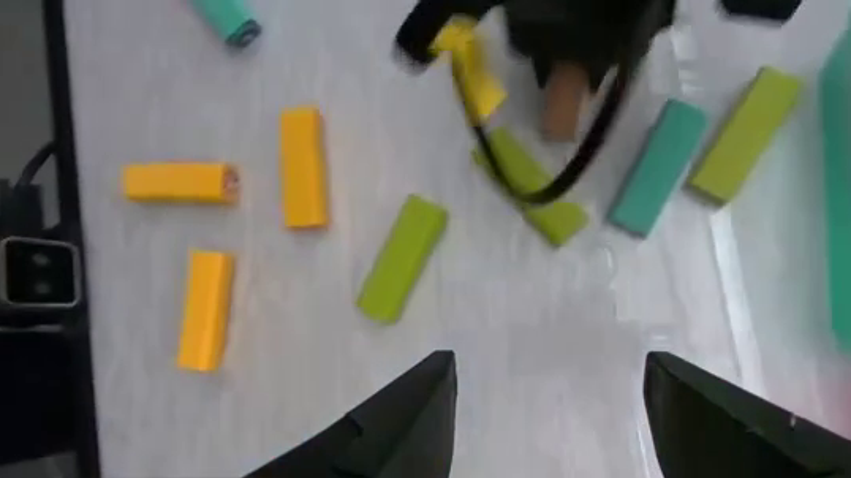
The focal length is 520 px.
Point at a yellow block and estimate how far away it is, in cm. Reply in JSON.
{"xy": [212, 263], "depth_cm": 32.6}
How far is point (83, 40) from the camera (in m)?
0.37
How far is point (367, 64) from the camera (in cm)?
32.9
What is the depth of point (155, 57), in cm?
35.5
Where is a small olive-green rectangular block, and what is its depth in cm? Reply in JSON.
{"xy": [761, 113], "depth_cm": 27.3}
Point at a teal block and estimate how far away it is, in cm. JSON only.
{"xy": [677, 132], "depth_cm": 28.1}
